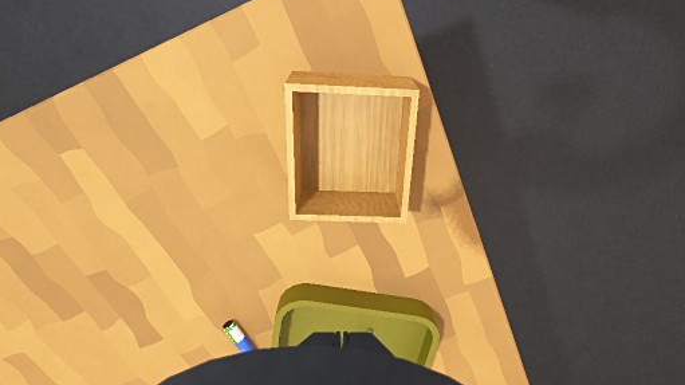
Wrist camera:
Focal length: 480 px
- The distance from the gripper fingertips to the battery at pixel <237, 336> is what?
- 16.1 inches
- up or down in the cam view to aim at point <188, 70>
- Up
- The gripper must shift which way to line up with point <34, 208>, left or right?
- Left
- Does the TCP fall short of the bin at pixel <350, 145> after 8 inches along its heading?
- Yes
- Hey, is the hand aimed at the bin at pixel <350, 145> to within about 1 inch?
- Yes
